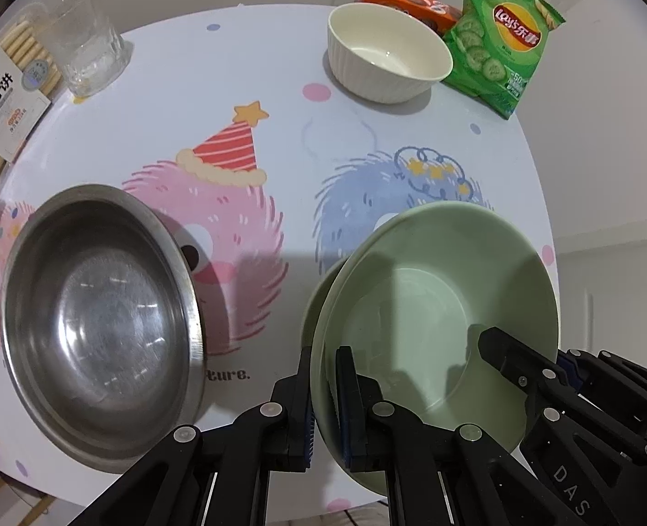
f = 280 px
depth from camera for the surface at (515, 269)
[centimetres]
approx. 11.2 centimetres
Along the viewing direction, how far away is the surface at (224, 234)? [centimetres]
approx. 18.9 centimetres
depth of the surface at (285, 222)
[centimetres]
approx. 19.8 centimetres
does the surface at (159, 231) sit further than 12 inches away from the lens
no
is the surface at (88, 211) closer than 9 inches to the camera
yes
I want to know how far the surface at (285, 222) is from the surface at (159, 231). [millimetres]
approx. 90 millimetres
